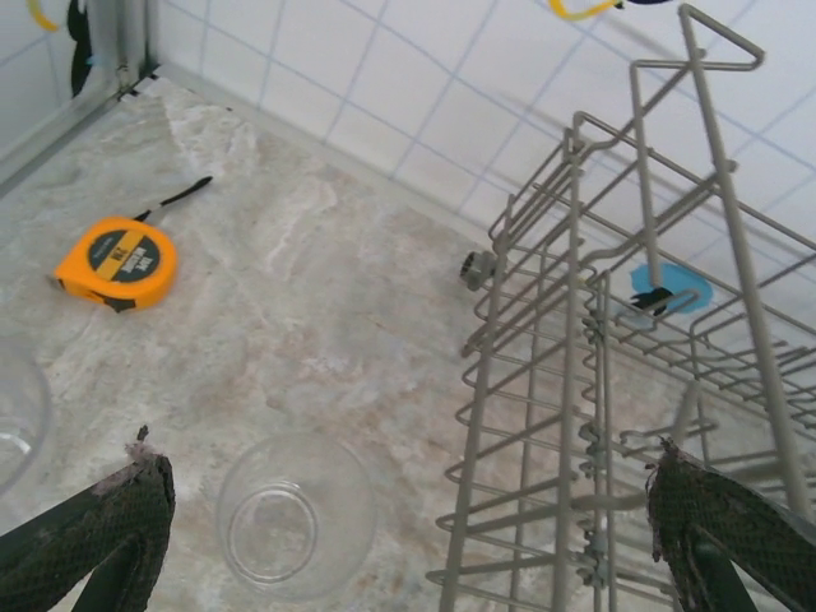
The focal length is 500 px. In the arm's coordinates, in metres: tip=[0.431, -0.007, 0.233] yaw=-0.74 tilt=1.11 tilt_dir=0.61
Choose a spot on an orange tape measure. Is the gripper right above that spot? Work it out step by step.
Orange tape measure: at (115, 262)
Where the gripper would land: (246, 580)
Offset right in the image ≈ -0.113 m
Offset up in the image ≈ 0.170 m
Image right, in the arm's axes = (cos(yaw), sin(yaw)) = (cos(-0.74), sin(-0.74)) = (0.738, -0.674)
Image up, in the arm's axes = (-sin(yaw), cos(yaw)) = (0.674, 0.738)
Move = offset right × image right + offset up × image up = -0.113 × (0.738, -0.674) + 0.170 × (0.674, 0.738) = (0.031, 0.202) m
New position = tip + move = (0.431, -0.007) + (0.031, 0.202) = (0.462, 0.195) m
Distance to move = √(0.031² + 0.202²) = 0.204 m
Lined up (within 0.02 m)? 0.204 ≥ 0.02, so no
